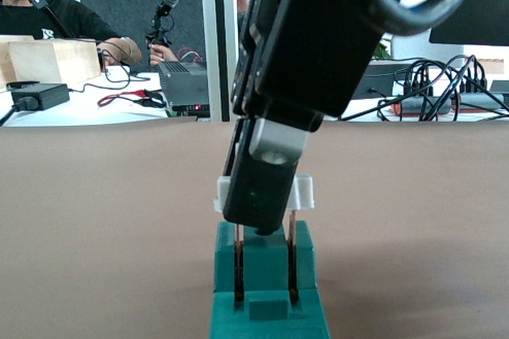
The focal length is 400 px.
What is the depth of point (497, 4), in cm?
76.5
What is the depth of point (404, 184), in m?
0.355
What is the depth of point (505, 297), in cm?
20.9
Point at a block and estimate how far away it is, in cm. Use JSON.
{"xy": [56, 60], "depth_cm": 82.2}
